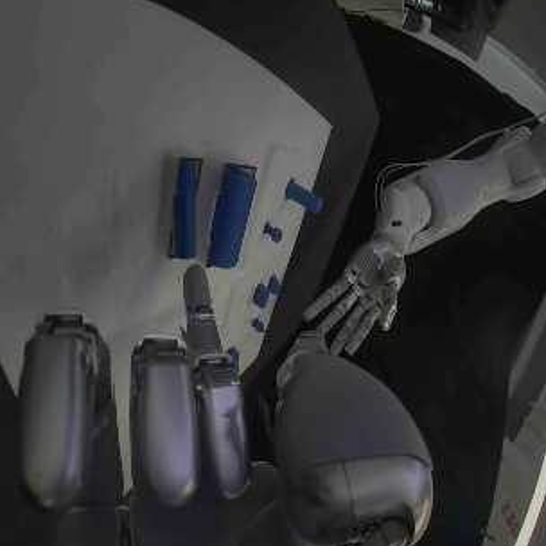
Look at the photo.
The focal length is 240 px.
the point at <70, 255>/the point at <124, 255> farther from lens: the point at <124, 255>
the point at <149, 207>/the point at <121, 169> farther from lens: the point at <149, 207>
the point at <399, 191>/the point at <128, 295> farther from lens: the point at <399, 191>
